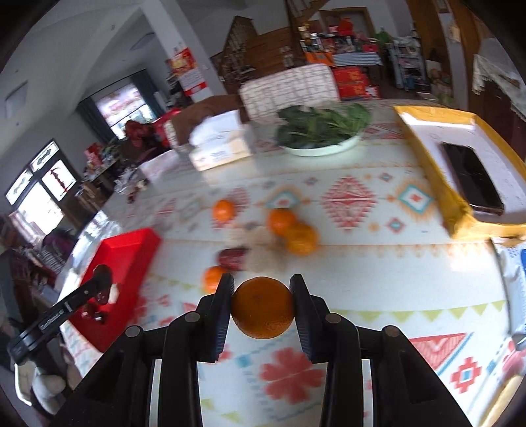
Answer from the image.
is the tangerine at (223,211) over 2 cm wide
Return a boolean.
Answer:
True
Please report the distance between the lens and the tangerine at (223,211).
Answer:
Approximately 28.6 cm.
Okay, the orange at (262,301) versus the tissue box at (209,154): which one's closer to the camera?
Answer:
The orange.
